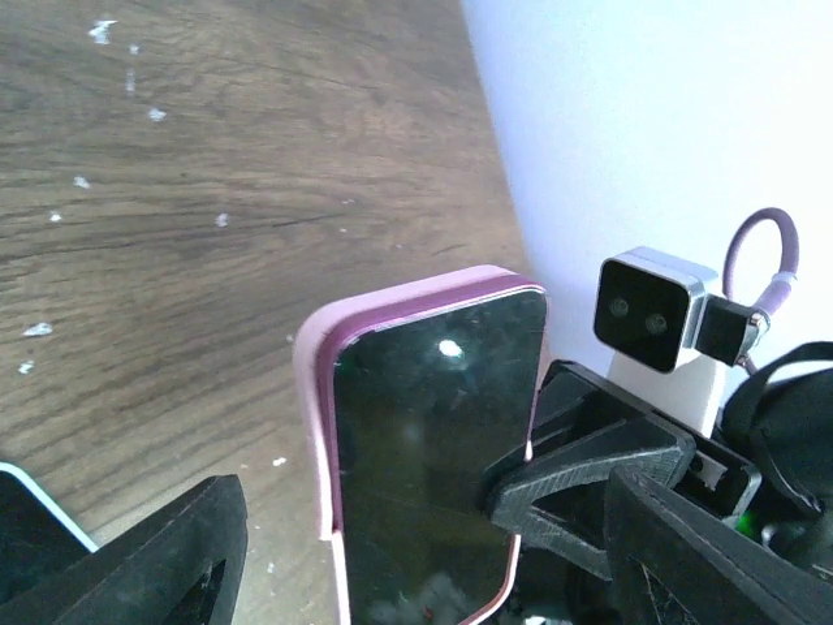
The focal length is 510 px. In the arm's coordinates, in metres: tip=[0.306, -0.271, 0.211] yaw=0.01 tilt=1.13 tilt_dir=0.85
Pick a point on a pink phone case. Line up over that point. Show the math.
Pink phone case: at (336, 324)
Going straight down, the gripper lands at: (33, 491)
Offset right in the picture ≈ 0.002 m
Offset up in the picture ≈ 0.040 m
Picture right, in the arm's axes = (cos(yaw), sin(yaw)) = (cos(0.01), sin(0.01)) = (1.000, 0.010)
Picture up, in the arm's axes = (-sin(yaw), cos(yaw)) = (-0.010, 1.000)
Move = offset right × picture right + offset up × picture up = 0.002 × (1.000, 0.010) + 0.040 × (-0.010, 1.000) = (0.002, 0.040) m
New position = tip + move = (0.306, -0.271) + (0.002, 0.040) = (0.308, -0.231) m
Distance to move = √(0.002² + 0.040²) = 0.040 m
Lined up to begin with (within 0.02 m)? 0.040 ≥ 0.02, so no
